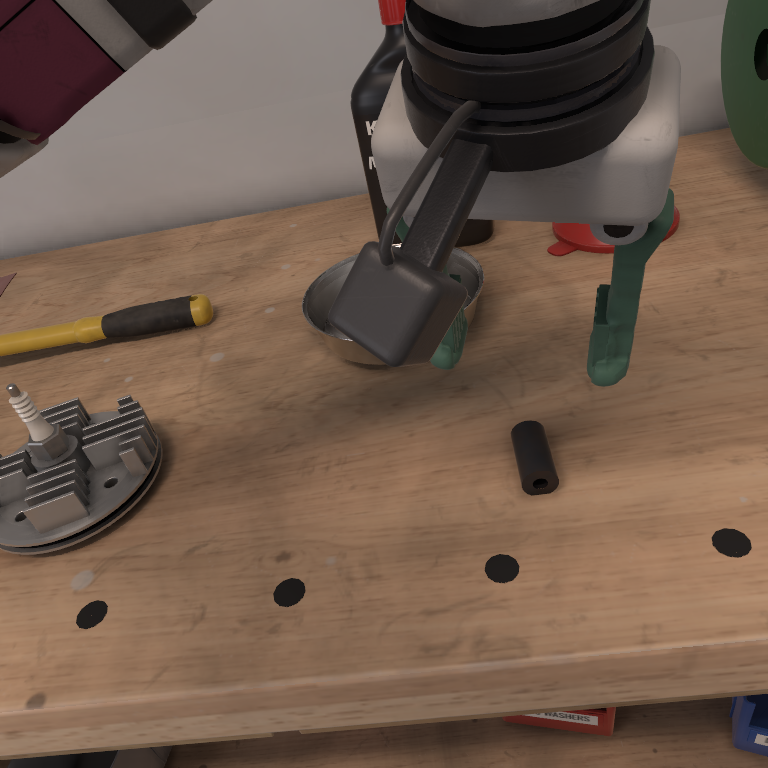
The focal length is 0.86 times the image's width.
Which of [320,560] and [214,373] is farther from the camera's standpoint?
[214,373]

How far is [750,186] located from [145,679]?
0.664m

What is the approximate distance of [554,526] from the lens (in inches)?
14.89

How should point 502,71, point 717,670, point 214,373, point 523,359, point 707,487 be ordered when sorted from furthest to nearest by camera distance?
point 214,373 → point 523,359 → point 707,487 → point 717,670 → point 502,71

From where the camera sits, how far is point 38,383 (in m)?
0.608

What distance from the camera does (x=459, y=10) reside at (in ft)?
0.494

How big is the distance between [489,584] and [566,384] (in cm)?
17.3

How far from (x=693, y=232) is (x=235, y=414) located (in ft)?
1.424

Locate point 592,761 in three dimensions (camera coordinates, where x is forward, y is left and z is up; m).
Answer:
(0.856, -0.268, -0.486)

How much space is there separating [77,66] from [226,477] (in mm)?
316

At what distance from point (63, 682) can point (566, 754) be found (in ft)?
2.392

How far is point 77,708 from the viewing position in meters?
0.348

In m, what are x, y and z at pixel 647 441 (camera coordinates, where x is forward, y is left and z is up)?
(0.415, -0.164, -0.036)

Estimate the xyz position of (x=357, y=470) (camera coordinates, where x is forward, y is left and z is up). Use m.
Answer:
(0.443, 0.018, -0.058)

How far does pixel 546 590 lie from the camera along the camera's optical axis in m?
0.348

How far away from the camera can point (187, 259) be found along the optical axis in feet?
2.498

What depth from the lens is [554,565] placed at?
35.8 cm

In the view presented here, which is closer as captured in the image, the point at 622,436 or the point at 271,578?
the point at 271,578

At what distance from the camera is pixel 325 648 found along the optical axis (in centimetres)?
34.5

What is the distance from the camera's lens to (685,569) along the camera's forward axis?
342 millimetres

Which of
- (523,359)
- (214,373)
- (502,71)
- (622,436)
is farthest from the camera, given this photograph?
(214,373)

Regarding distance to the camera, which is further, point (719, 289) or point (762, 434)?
point (719, 289)

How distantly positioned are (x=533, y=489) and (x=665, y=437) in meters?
0.094
